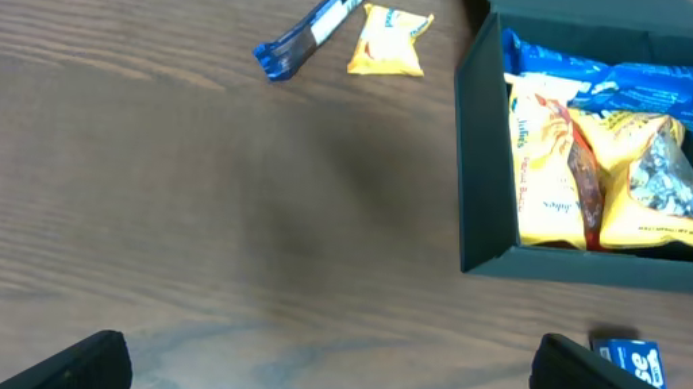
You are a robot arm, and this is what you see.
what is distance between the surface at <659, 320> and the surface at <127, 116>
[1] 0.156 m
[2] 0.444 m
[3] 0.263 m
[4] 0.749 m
2
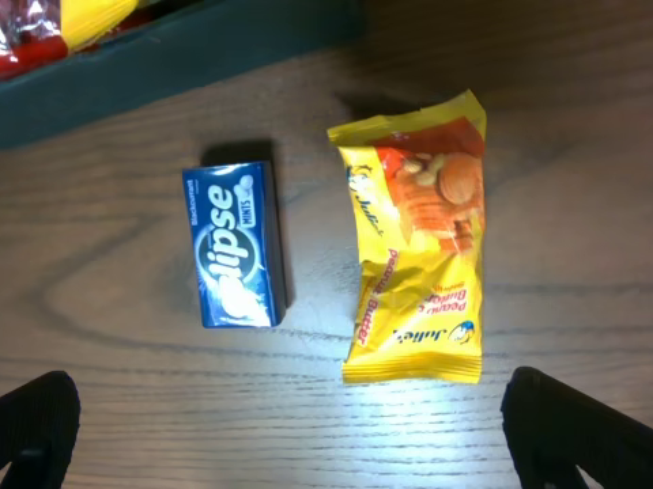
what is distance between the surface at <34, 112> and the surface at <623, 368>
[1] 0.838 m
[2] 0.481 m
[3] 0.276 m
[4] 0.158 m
3
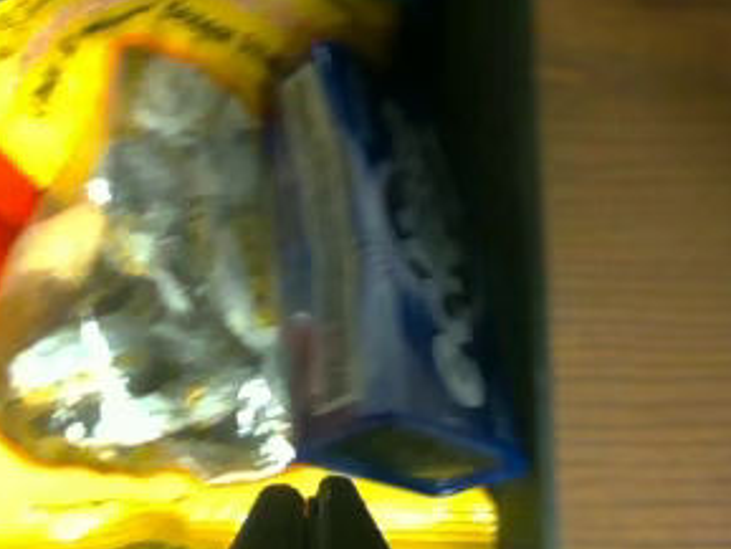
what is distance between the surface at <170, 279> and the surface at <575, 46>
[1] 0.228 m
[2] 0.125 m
2
